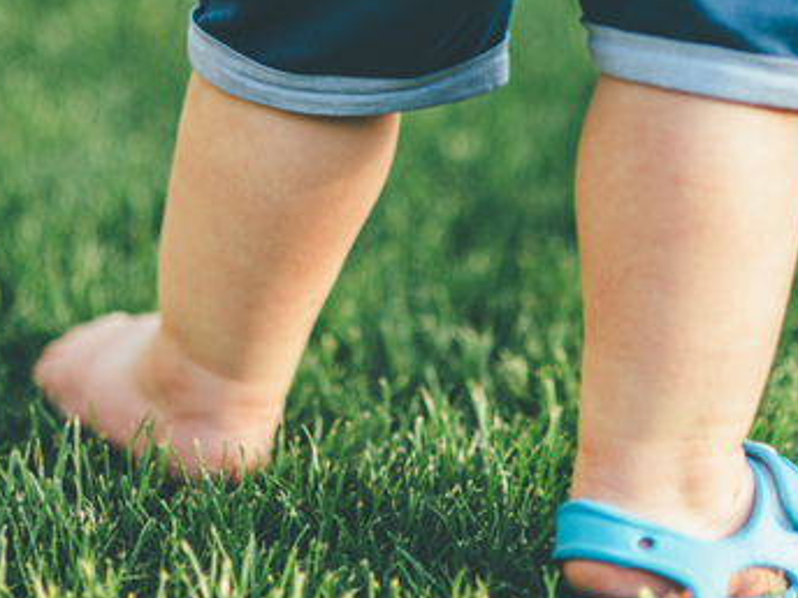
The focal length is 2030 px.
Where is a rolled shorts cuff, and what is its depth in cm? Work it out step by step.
Location: (342, 86)
Endpoints: (198, 75), (506, 82)
Apparent size = √((506 - 198)² + (82 - 75)²) = 308 px
True size ≈ 9.8 cm
Depth = focal length · true size / apparent size = 2030 · 9.8 / 308 = 64.6 cm
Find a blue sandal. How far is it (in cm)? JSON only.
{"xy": [752, 548], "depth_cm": 62.5}
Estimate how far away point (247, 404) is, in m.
0.70
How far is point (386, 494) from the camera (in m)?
0.69
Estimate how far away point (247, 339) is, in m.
0.69
